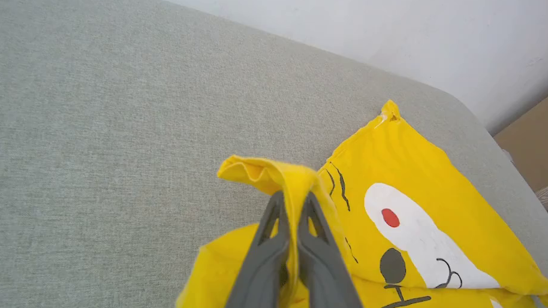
Input: From where this photo was taken, how far away is the point at (299, 195)?
Output: 0.091m
Input: Find the depth of the point at (342, 210).
Output: 0.266m
Input: The point at (69, 144) — depth?
Output: 0.224m
Input: Is the point at (113, 18) more remote from the camera than the point at (71, 190)?
Output: yes
Input: what is distance between the point at (113, 18) and the point at (69, 144)
Output: 0.187m
Input: the camera and the point at (512, 202) less than 1m apart?
Output: yes
Input: Depth of the point at (1, 39) from the viewer?
Output: 0.265m
